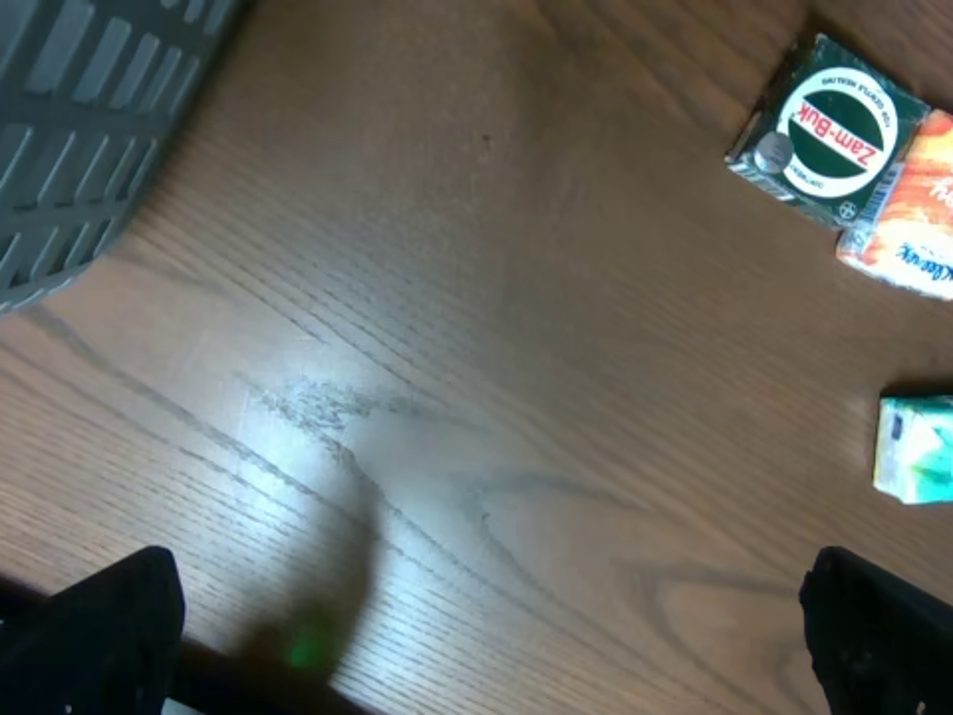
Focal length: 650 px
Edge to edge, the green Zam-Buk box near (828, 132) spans 0.07 metres.
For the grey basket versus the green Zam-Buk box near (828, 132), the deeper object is the green Zam-Buk box.
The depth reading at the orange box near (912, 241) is 0.29 metres.
